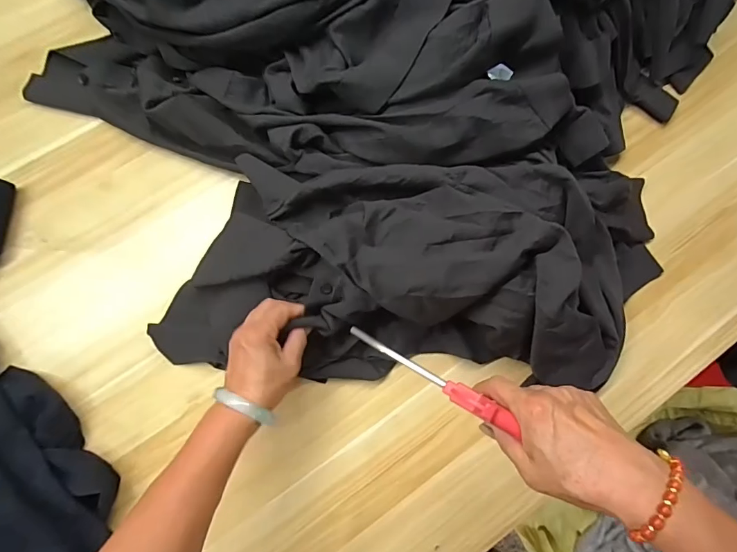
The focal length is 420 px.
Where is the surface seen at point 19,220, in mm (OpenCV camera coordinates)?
(-401, -65, 515)

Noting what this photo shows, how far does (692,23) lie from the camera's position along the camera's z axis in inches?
20.32

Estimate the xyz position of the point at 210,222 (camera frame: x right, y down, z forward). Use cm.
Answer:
(-18.9, -6.5, 52.0)

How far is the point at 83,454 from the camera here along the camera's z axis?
0.476 m

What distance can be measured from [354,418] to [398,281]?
18.6 centimetres

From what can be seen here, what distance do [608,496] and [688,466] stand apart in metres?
1.077

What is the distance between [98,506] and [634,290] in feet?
2.207

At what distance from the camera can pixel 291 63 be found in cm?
47.1

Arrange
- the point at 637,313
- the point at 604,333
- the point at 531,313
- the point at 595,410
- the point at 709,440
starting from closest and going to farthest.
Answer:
the point at 595,410
the point at 531,313
the point at 604,333
the point at 637,313
the point at 709,440

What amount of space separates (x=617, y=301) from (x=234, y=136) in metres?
0.492

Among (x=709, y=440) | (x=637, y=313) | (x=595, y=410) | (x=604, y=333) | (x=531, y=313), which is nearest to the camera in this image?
(x=595, y=410)

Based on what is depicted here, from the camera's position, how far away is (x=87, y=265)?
0.517 meters

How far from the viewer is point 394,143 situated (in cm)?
44.0

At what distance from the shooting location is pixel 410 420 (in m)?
0.505

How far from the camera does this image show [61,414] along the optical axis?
1.549 feet

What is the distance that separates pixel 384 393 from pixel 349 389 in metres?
0.043

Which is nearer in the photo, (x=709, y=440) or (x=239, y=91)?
(x=239, y=91)

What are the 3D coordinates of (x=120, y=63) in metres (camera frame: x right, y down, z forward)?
(-0.296, -0.256, 0.525)

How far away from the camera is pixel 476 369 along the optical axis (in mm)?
508

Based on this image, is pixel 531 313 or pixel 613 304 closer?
pixel 531 313

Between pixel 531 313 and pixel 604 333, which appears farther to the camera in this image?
pixel 604 333

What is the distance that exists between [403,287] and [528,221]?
149mm

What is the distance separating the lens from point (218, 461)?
1.185 feet
